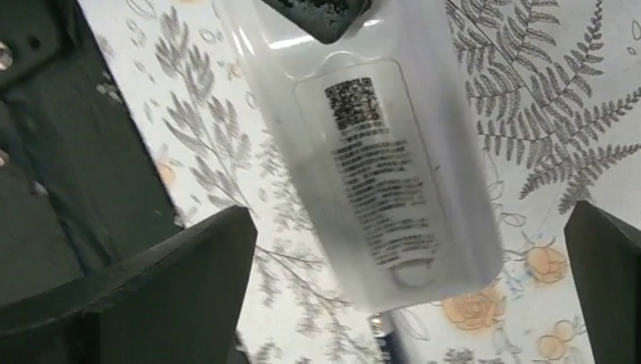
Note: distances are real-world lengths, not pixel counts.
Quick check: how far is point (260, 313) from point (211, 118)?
0.100 metres.
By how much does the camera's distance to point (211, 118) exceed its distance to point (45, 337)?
0.216 metres.
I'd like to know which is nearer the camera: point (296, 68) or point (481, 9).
Point (296, 68).
